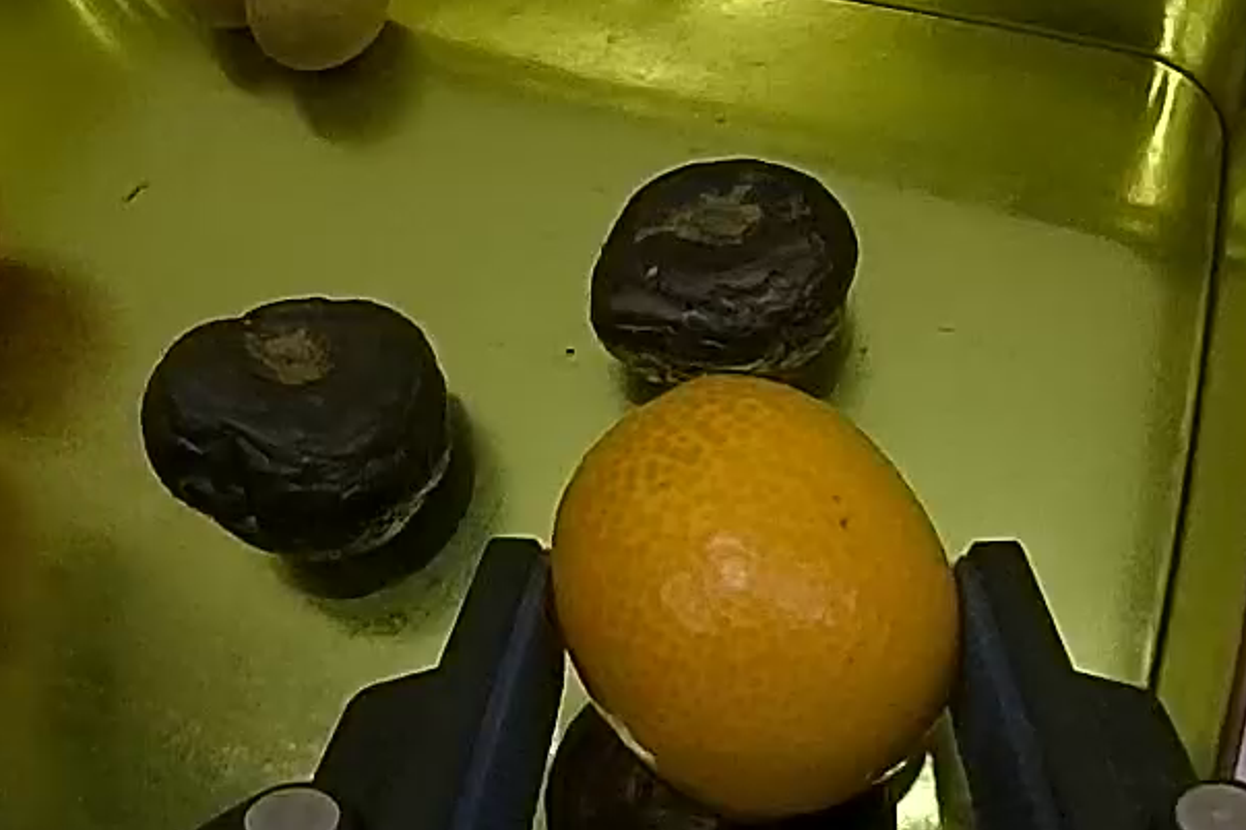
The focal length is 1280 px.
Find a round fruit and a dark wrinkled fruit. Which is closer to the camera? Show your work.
Round fruit: at (751, 585), depth ≈ 10.3 cm
Dark wrinkled fruit: at (292, 418), depth ≈ 14.2 cm
Depths: 10.3 < 14.2
Closer: round fruit
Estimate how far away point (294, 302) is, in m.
0.161
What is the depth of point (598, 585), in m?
0.108
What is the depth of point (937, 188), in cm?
18.6
